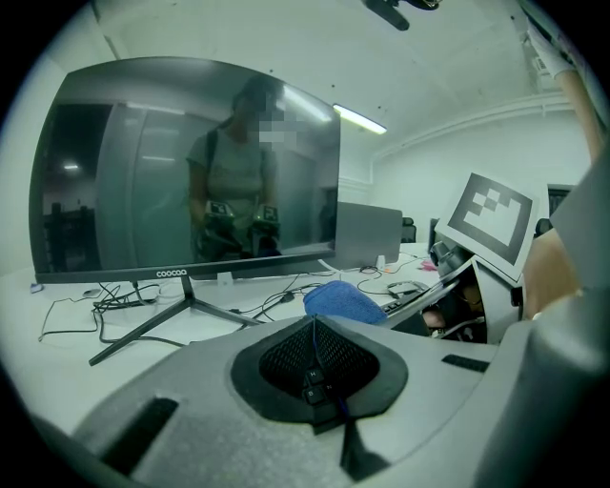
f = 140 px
the spot at pixel (x=290, y=129) depth from viewpoint: 22.7 centimetres
camera depth of the big dark monitor @ (x=190, y=172): 15.8 centimetres
range to the spot at pixel (x=432, y=163): 207.6 centimetres
